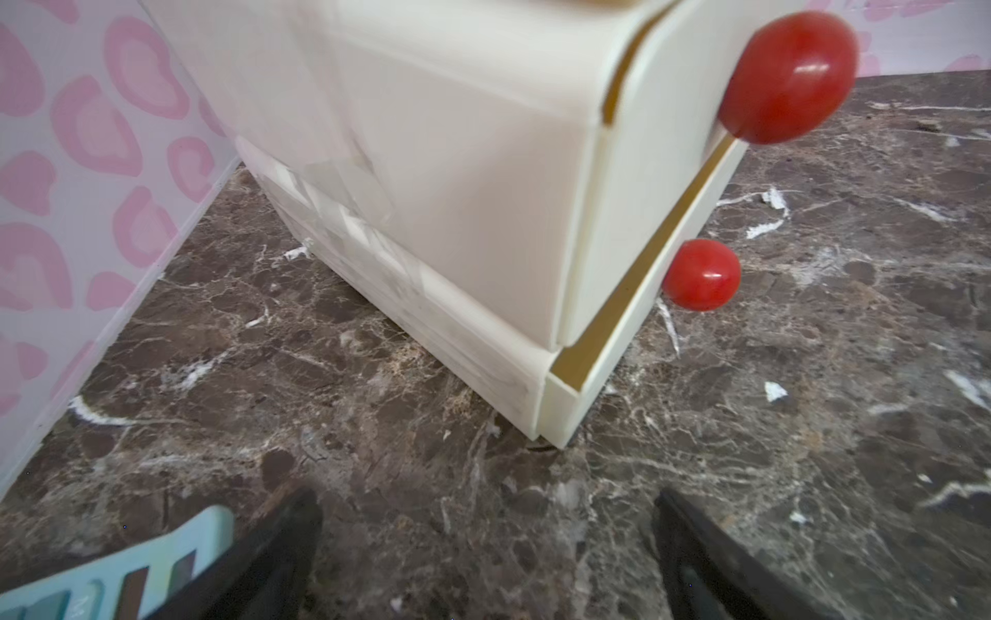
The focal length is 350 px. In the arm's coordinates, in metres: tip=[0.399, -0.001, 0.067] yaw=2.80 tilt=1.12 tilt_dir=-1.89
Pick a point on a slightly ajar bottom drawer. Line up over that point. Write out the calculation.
Slightly ajar bottom drawer: pixel (583, 367)
Where the gripper would land: (493, 533)
Gap right in the image ≈ 0.030 m
Gap up in the image ≈ 0.031 m
Image right, in the arm's axes = (cos(yaw), sin(yaw)) = (cos(2.80), sin(2.80)) = (-0.942, 0.335)
Image up, in the arm's axes = (-sin(yaw), cos(yaw)) = (-0.335, -0.942)
Move = gap right * image right + gap up * image up = 0.030 * (-0.942, 0.335) + 0.031 * (-0.335, -0.942) = (-0.039, -0.019) m
Goal = tip + move = (0.399, -0.001) + (-0.039, -0.019) = (0.360, -0.020) m
Length of the move = sqrt((-0.039)^2 + (-0.019)^2) = 0.043 m
Lined up before moving (within 0.02 m)? 0.043 >= 0.02, so no
